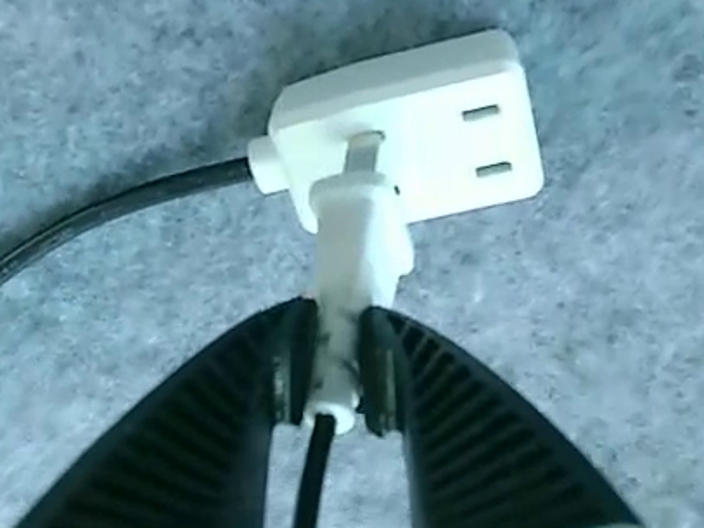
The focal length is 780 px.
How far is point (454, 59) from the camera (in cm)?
13.4
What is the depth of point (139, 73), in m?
0.14
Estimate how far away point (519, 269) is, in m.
0.16
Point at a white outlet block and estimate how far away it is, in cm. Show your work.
Pixel: (447, 103)
Endpoints: (255, 175), (529, 109)
Apparent size = √((529 - 255)² + (175 - 109)²) = 282 px
True size ≈ 5.2 cm
Depth = focal length × true size / apparent size = 780 × 5.2 / 282 = 14.4 cm
